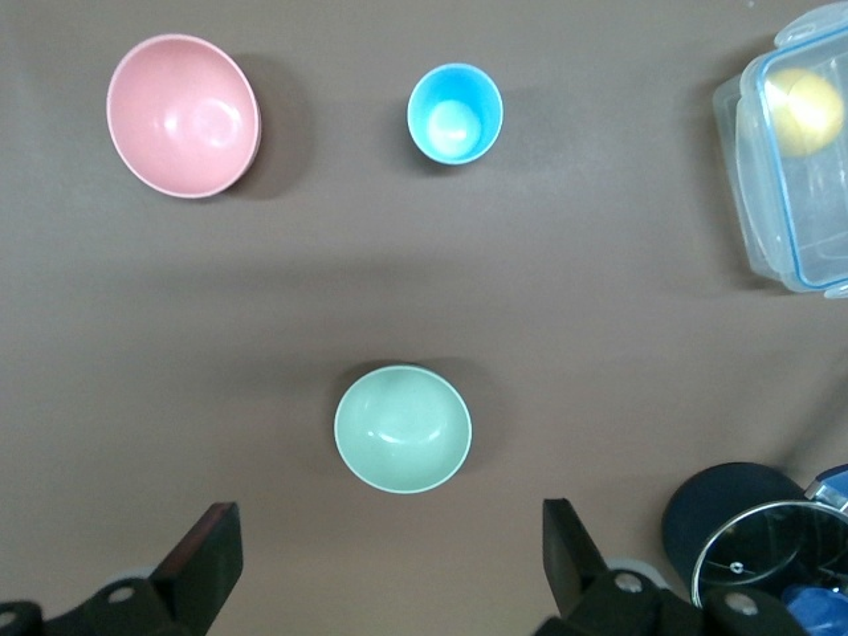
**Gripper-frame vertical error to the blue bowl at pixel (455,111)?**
21.6 centimetres up

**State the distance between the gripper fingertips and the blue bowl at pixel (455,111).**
Roughly 40.3 centimetres

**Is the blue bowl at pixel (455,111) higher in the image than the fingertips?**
Yes

